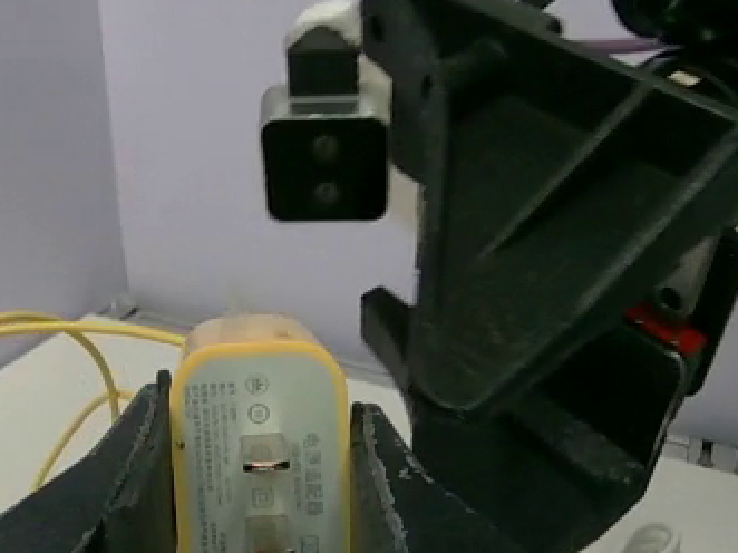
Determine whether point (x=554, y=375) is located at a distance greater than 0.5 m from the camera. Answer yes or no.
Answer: No
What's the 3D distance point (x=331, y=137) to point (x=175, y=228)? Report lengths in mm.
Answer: 700 mm
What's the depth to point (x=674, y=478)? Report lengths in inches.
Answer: 28 in
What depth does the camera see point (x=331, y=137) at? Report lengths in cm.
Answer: 28 cm
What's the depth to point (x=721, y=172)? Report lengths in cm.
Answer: 16 cm
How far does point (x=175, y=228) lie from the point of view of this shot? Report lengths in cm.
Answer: 95 cm
